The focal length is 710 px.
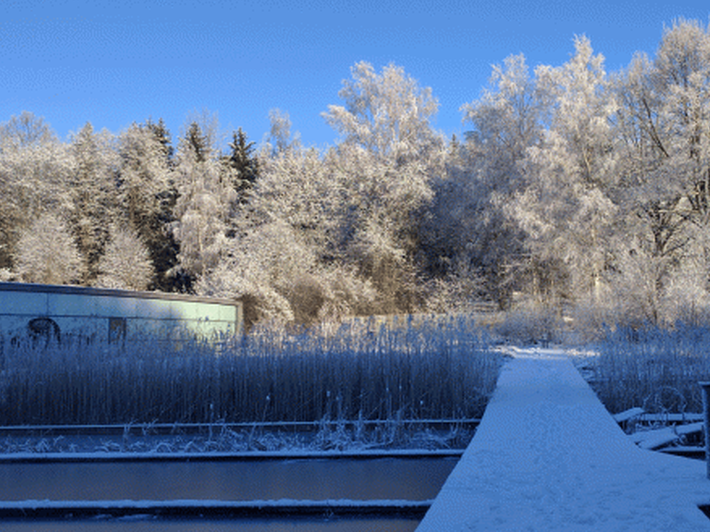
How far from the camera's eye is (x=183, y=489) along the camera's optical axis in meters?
4.87

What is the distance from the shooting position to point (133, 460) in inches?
231

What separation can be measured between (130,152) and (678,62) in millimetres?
23414

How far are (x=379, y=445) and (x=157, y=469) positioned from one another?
171cm

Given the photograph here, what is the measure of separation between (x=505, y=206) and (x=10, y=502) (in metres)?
18.1

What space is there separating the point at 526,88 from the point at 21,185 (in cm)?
2136

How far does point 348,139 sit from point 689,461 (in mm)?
22283

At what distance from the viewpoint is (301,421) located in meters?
7.06

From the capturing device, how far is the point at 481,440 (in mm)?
4892

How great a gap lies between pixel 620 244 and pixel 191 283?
57.0ft

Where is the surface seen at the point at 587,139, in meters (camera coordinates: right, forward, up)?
(6.89, 20.37, 3.74)

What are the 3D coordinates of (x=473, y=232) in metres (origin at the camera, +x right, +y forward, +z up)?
(4.18, 24.86, 1.20)

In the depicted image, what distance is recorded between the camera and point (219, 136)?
3268cm

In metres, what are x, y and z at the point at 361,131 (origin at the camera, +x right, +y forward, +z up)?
(0.26, 25.09, 4.73)

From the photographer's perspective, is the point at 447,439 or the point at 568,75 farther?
the point at 568,75

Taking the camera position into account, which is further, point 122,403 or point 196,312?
point 196,312

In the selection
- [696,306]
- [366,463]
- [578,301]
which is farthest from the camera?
[578,301]

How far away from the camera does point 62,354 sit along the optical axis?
26.1 feet

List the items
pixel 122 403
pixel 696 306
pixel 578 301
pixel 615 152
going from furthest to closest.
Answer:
pixel 615 152, pixel 578 301, pixel 696 306, pixel 122 403

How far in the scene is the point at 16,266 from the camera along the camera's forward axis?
29.2m

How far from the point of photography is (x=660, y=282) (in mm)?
16464

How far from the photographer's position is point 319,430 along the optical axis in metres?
6.54
